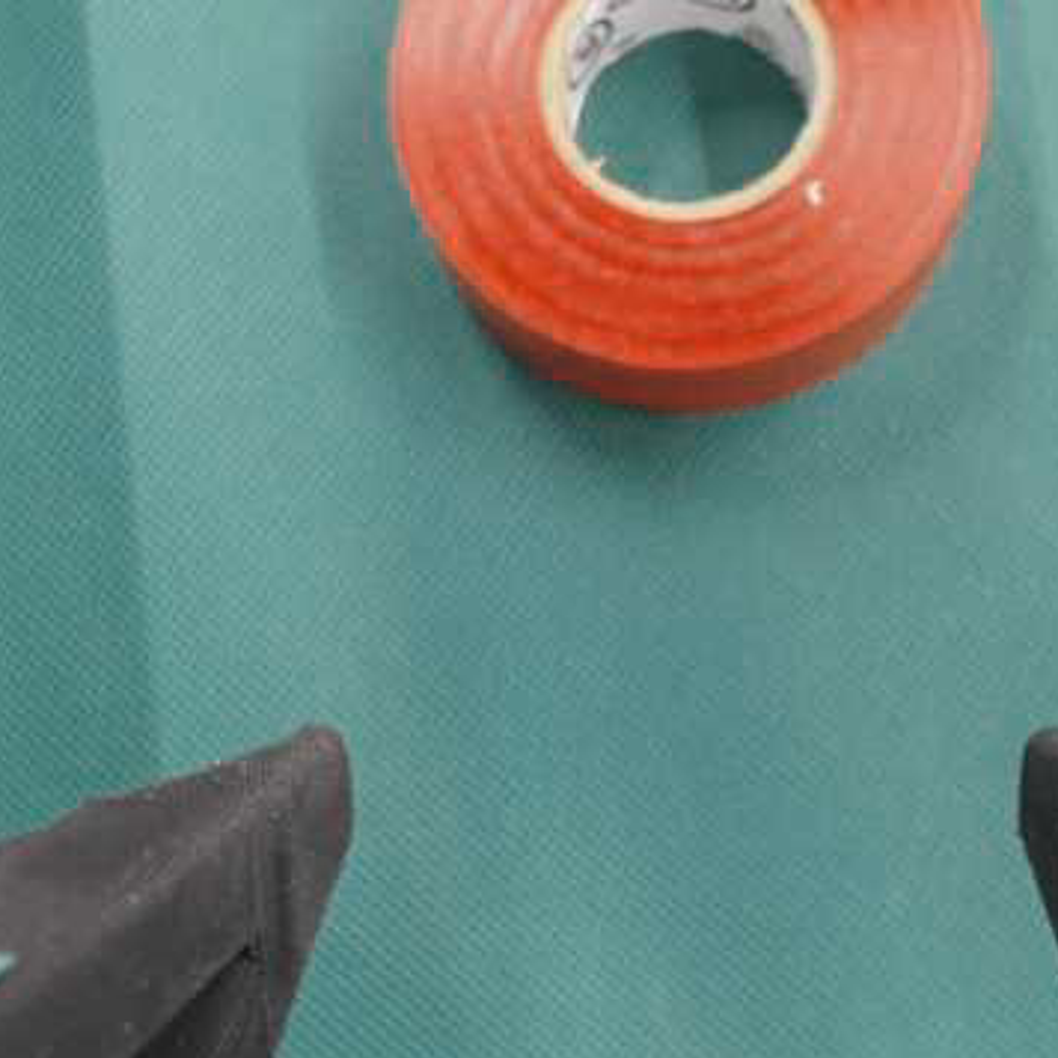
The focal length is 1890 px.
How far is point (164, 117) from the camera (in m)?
0.26
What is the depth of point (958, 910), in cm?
23.5
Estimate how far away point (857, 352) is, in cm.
24.2
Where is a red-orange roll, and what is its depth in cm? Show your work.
Location: (717, 304)
Opposite edges: (417, 206), (964, 206)
Apparent span = 964 - 417 = 547 px
Physical span ~ 6.7 cm
Depth = focal length * physical span / apparent span = 1890 * 6.7 / 547 = 23.1 cm
